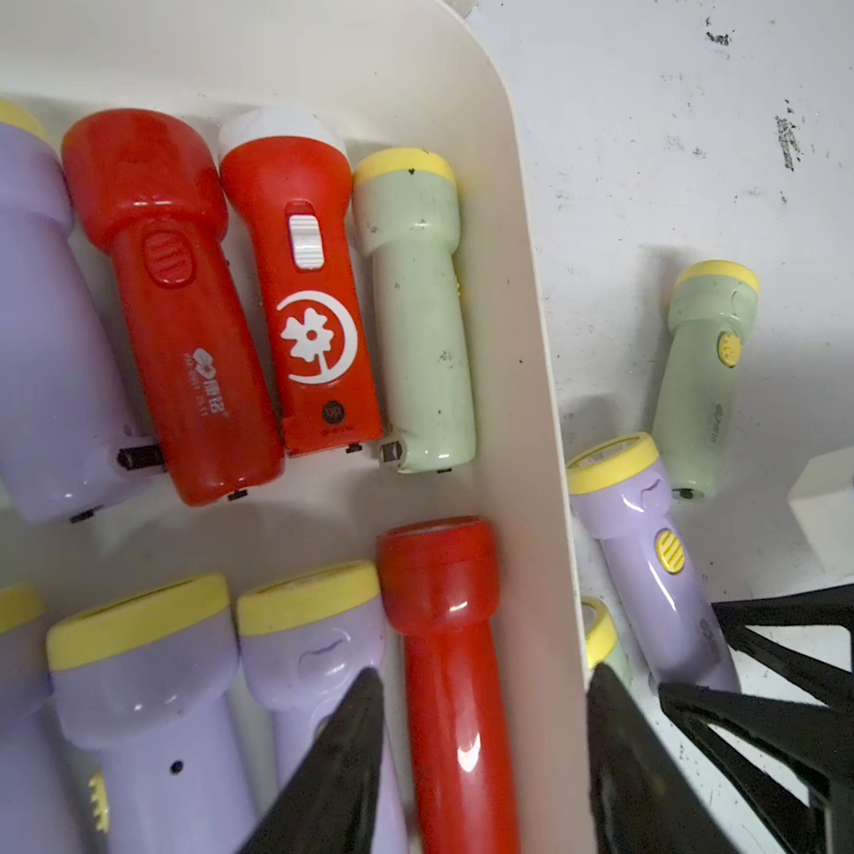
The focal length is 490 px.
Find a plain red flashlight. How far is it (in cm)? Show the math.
Position in the image: (142, 174)
Edges: (119, 110), (245, 487)
Span in pixels = sqrt((245 - 119)^2 + (487 - 110)^2) = 397 px
Physical span ≈ 12.1 cm
Distance from the camera = focal length * physical span / span in pixels = 490 * 12.1 / 397 = 14.9 cm
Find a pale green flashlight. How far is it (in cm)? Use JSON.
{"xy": [716, 286], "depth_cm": 26.3}
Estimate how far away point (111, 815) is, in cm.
13.0
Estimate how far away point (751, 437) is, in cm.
30.7
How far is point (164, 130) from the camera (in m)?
0.163
